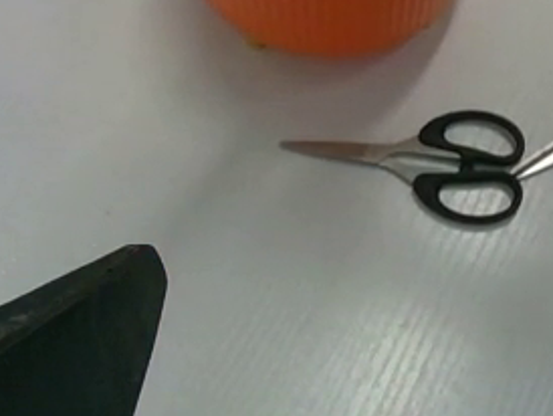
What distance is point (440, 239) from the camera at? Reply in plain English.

Depth: 357 mm.

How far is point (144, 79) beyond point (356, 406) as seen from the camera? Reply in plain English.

Something like 70 mm.

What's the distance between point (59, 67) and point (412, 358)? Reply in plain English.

Around 223 mm, point to point.

